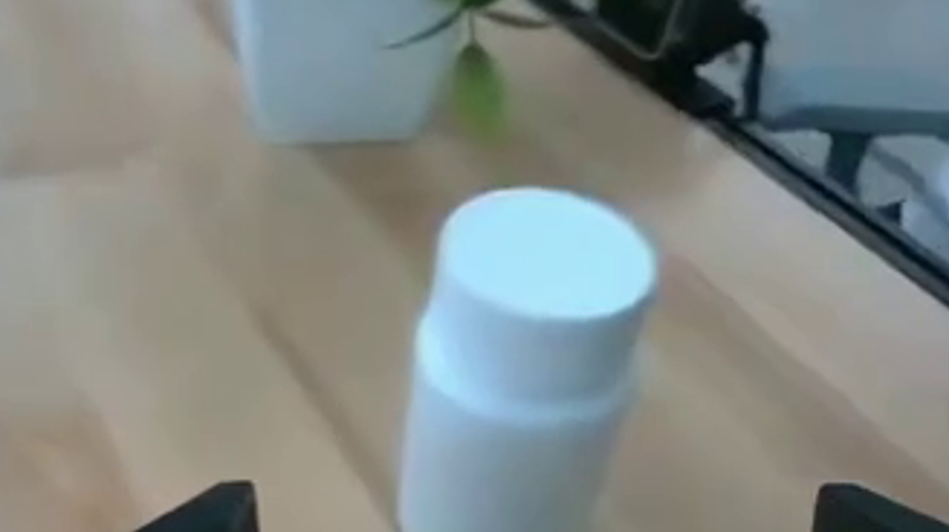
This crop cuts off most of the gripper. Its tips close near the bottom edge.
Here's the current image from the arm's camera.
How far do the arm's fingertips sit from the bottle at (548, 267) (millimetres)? That's about 54 millimetres.
